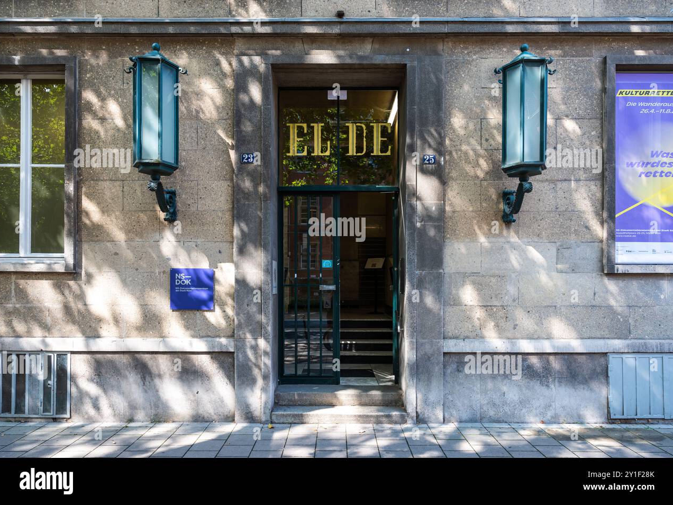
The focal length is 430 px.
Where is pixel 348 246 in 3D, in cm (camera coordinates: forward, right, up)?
(1236, 34, 16)

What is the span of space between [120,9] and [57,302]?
375cm

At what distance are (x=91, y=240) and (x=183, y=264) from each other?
119cm

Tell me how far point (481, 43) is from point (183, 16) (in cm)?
374

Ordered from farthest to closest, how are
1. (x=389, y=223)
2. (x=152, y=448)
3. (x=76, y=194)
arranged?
(x=389, y=223) > (x=76, y=194) > (x=152, y=448)

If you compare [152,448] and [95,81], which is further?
[95,81]

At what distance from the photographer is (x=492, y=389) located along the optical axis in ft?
17.5

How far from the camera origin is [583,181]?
5422mm

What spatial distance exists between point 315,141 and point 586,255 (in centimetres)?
388

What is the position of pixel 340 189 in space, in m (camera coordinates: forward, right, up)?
(6.00, 0.05, 0.87)

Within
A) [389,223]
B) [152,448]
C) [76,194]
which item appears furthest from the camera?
[389,223]

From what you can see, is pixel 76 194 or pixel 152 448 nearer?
pixel 152 448

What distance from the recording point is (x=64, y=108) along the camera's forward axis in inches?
220

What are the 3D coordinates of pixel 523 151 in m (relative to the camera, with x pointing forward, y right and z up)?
(4.71, 2.03, 1.10)

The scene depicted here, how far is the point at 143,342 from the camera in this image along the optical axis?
17.5 feet

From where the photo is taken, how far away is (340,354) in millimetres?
6629

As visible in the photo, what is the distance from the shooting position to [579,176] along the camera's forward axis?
17.8 ft

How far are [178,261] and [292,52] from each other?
299cm

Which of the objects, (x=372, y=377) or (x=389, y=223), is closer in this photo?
(x=372, y=377)

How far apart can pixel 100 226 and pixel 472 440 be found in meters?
5.13

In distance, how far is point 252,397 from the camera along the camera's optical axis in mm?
5318

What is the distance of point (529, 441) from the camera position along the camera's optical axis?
4.77 meters

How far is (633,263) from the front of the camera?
5484 mm
